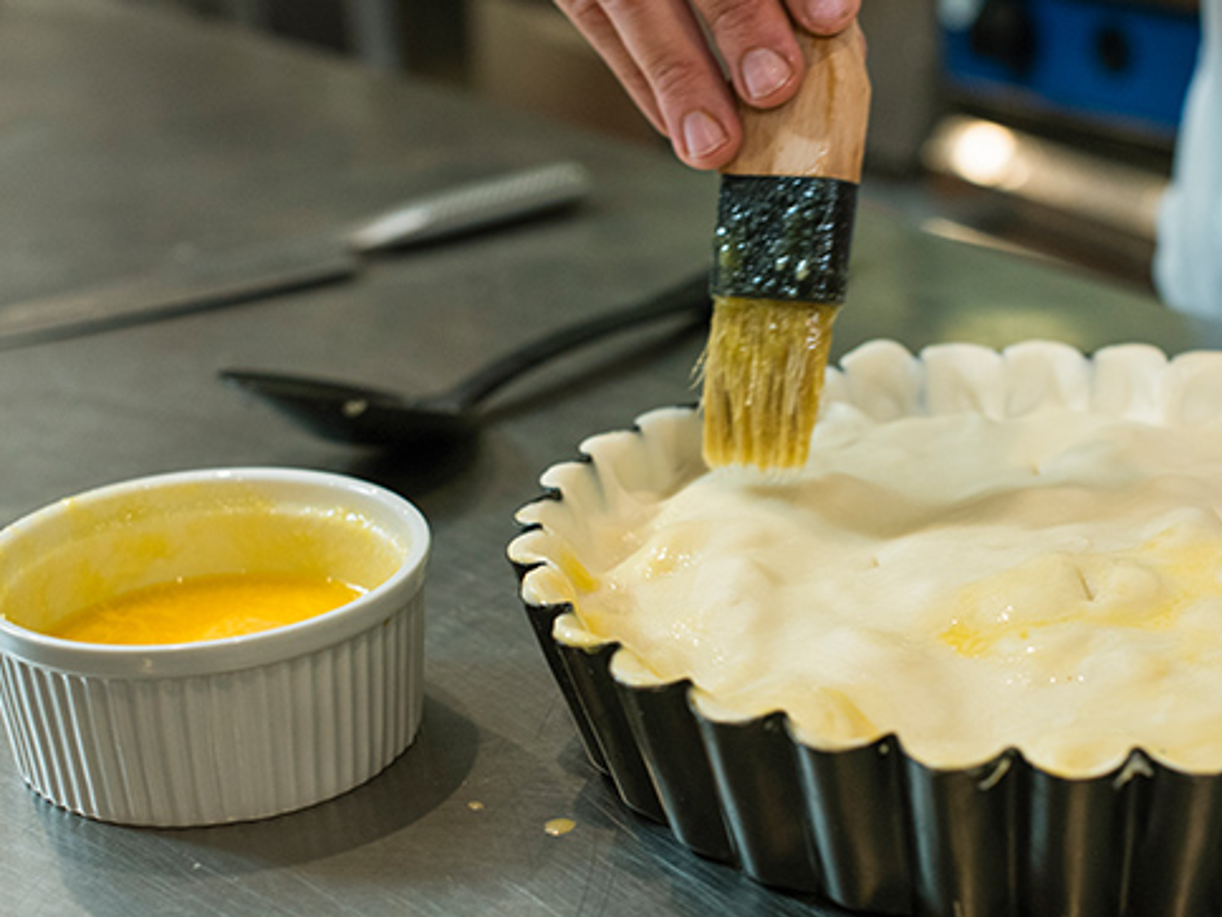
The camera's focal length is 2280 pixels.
(1) need width of the brush bristles
Report lengths in mm.
Solution: ~27 mm.
(2) width of the pastry brush? Report lengths in mm.
Solution: ~31 mm.
(3) Roughly how far is the spoon handle at 579,337 from the pastry brush at 786,258 in the actual scene? Report lengths in mm.
Solution: ~210 mm.
(4) If you measured from the camera, would the knife handle at 473,208 or the spoon handle at 579,337 be closer?
Solution: The spoon handle.
